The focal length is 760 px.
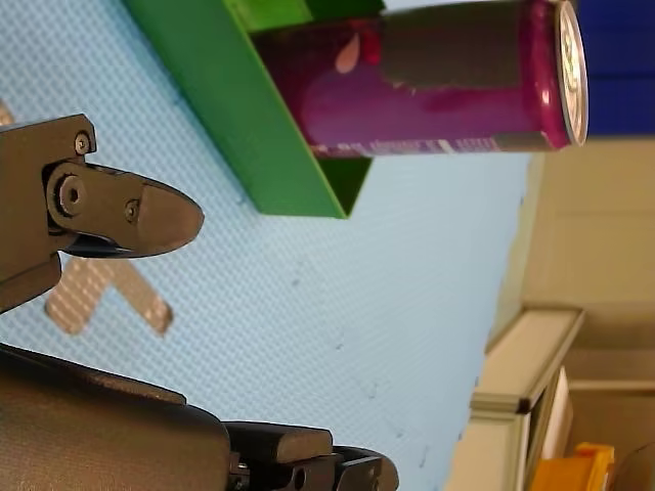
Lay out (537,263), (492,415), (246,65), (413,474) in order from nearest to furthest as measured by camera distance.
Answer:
(246,65)
(413,474)
(492,415)
(537,263)

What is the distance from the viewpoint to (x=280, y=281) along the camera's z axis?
0.364 m

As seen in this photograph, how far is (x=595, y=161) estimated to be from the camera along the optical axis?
185.6 cm

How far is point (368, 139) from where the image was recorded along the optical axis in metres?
0.289

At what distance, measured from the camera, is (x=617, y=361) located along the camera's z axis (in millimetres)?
1656

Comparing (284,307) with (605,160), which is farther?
(605,160)

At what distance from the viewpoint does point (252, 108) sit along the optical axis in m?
0.295

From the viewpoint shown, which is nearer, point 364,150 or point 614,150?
point 364,150

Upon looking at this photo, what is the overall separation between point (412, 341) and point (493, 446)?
902 millimetres

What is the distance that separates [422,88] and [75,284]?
143mm

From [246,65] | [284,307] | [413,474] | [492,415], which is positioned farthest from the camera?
[492,415]

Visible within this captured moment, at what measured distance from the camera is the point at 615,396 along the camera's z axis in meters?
1.571

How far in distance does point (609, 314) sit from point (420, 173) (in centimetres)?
136.1

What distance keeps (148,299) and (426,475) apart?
0.326 m

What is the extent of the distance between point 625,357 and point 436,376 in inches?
53.54

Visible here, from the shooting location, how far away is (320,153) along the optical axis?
1.017 feet

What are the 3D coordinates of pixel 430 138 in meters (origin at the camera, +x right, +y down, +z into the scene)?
(0.049, -0.029, 0.275)

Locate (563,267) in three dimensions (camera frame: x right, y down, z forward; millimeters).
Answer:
(661, 133, 1755)

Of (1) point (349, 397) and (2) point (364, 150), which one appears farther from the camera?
(1) point (349, 397)

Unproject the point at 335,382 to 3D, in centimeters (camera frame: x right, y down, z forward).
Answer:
(2.0, 9.3, 40.7)

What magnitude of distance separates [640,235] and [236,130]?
1628 millimetres

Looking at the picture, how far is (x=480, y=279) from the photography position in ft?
1.995

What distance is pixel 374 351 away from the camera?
44.6cm
